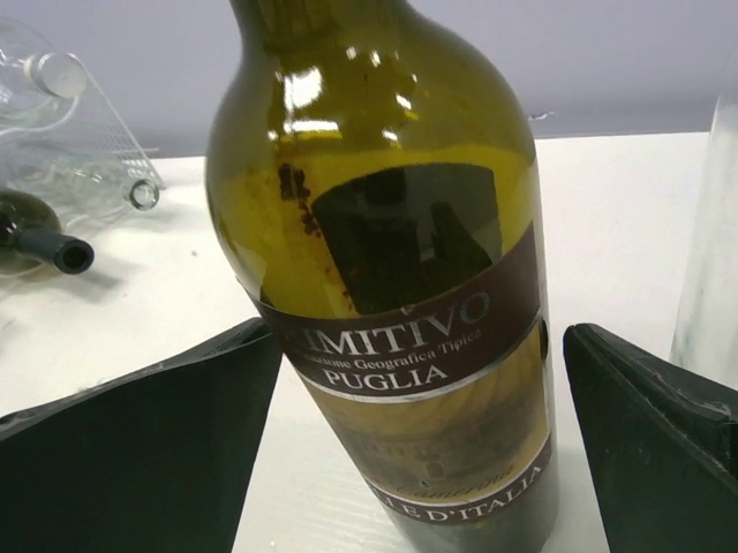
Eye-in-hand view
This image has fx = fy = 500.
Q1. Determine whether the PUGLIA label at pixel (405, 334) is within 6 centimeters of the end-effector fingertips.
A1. yes

